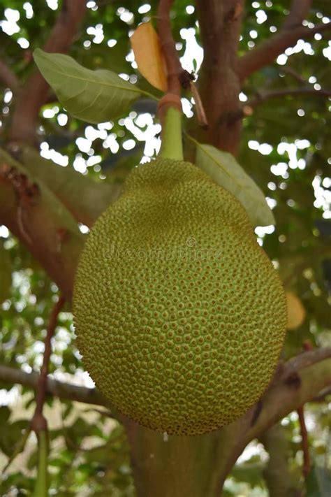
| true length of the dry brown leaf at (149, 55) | 0.093 m. |
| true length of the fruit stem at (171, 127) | 0.086 m. |
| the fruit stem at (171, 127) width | 0.025 m. |
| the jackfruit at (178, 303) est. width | 0.234 m. |
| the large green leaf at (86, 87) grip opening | 0.063 m. |
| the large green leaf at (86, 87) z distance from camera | 1.105 m. |
